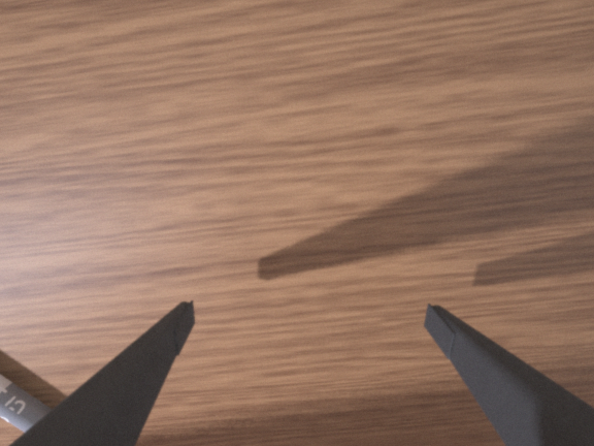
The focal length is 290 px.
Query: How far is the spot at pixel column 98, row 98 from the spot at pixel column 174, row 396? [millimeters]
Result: 143 mm
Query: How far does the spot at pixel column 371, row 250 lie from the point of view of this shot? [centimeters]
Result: 12.5 cm
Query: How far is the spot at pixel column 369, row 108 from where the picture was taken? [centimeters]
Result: 10.9 cm
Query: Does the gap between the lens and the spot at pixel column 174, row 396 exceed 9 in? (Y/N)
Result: N
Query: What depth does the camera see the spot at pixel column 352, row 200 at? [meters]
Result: 0.119 m
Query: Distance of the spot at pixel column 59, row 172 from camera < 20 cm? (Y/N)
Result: Y
